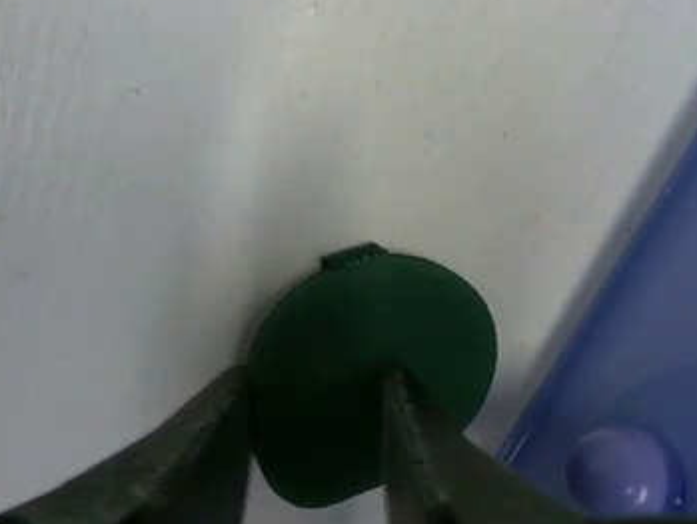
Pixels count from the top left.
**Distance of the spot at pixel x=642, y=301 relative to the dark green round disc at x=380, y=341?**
4.9 centimeters or so.

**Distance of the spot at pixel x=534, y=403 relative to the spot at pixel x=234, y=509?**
6.7 centimeters or so.

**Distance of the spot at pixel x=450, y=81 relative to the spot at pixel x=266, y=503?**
9.4 centimeters or so.

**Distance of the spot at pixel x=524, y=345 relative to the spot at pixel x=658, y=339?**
2.7 centimeters or so.

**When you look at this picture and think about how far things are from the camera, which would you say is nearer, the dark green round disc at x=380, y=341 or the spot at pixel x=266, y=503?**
Should be the dark green round disc at x=380, y=341.

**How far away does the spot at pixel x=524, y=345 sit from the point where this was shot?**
Looks like 15.6 centimeters.

